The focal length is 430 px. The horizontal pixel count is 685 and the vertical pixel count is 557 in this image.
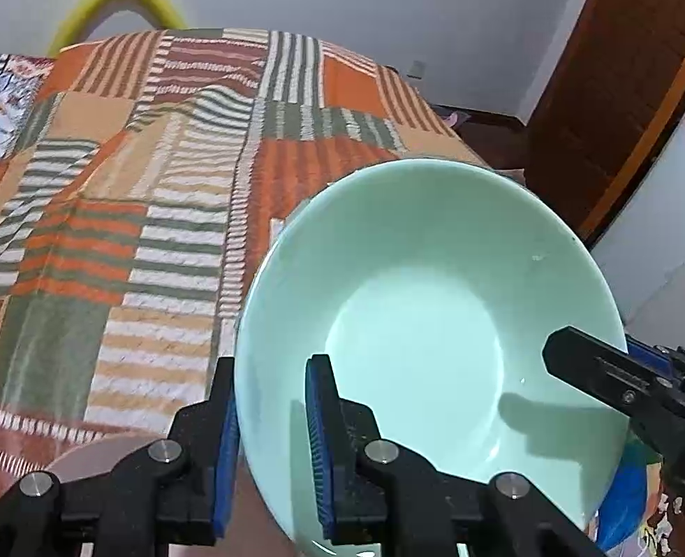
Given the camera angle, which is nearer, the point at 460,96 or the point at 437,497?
the point at 437,497

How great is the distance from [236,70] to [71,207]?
397 mm

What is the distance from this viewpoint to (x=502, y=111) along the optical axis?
222.3cm

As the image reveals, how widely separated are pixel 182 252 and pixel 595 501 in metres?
0.344

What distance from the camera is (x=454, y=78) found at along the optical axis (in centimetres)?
190.6

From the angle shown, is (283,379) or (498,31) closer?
(283,379)

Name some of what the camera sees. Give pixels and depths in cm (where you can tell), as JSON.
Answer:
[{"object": "mint green bowl", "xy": [425, 311], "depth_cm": 16.1}, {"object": "table", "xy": [111, 241], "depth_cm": 33.4}, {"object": "wooden door", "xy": [649, 17]}]

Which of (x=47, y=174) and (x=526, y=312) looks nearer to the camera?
(x=526, y=312)

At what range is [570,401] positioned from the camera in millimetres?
149

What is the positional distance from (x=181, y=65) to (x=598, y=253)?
1.459 meters

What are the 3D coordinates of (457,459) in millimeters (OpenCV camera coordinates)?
(46, 69, 151)

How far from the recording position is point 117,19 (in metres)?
1.098

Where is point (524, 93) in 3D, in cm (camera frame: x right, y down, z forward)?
(108.4, -103.7, 216.1)

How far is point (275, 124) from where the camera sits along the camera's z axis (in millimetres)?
560

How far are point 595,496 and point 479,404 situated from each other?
0.204ft

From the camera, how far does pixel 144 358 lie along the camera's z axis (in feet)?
0.936

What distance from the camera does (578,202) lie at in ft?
6.314

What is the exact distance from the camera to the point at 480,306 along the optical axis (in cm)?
16.7
